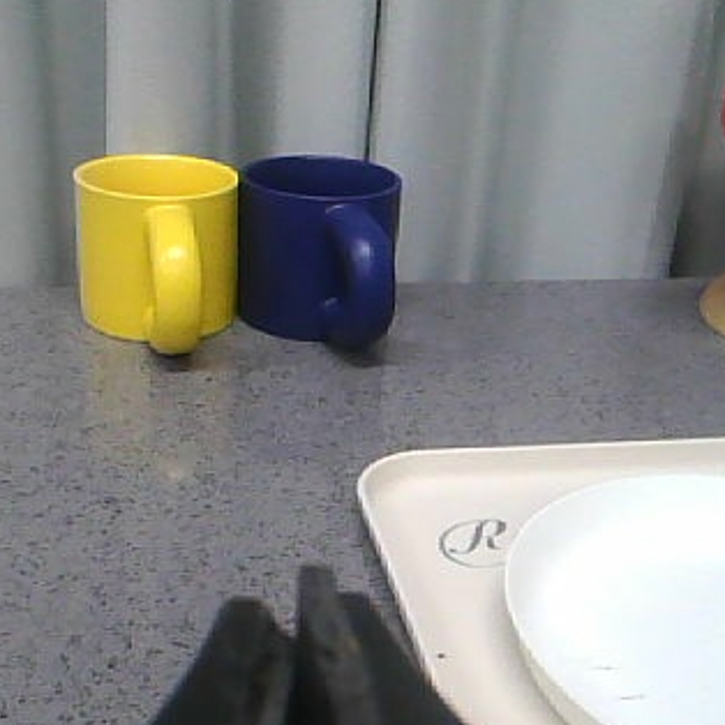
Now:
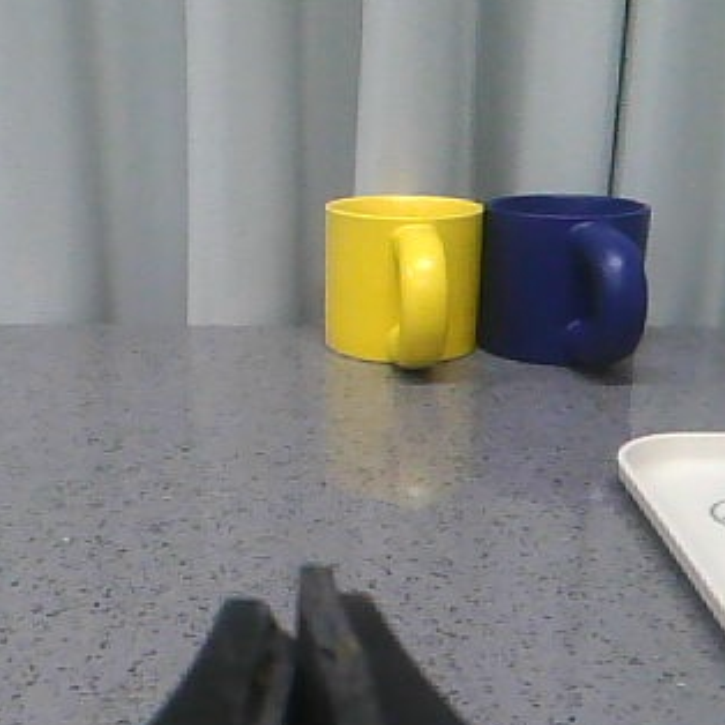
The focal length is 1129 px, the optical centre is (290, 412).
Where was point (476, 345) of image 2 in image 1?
[236, 316]
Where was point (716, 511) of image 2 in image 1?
[445, 541]
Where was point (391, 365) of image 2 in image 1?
[147, 347]
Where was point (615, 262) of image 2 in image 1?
[365, 250]
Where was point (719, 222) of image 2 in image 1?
[471, 181]
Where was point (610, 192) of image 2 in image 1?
[366, 154]
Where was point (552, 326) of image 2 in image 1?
[308, 304]
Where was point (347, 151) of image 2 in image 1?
[98, 103]
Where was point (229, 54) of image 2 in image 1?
out of view
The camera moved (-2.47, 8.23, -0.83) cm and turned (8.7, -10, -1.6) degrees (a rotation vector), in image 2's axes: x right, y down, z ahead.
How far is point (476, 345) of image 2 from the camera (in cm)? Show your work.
In image 1: (236, 316)
Lens distortion: small
Without the rotation = (236, 316) rotated by (-8.7, 10, 1.6) degrees = (434, 489)
Shift in y = 489 - 345 = 144 px
Pixels from centre = 489 - 412 = 77 px
Depth = (focal length * move down - pixels from centre * move ahead) / shift = (1129 * 8.23 - 77 * (-0.83)) / 144 = (9291.67 - (-63.91)) / 144 = 9355.58 / 144 = 65.0 cm
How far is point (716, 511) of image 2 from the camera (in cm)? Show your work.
In image 1: (445, 541)
Lens distortion: small
Without the rotation = (445, 541) rotated by (-8.7, 10, 1.6) degrees = (655, 736)
Shift in y = 736 - 511 = 225 px
Pixels from centre = 736 - 412 = 324 px
Depth = (focal length * move down - pixels from centre * move ahead) / shift = (1129 * 8.23 - 324 * (-0.83)) / 225 = (9291.67 - (-268.92)) / 225 = 9560.59 / 225 = 42.5 cm
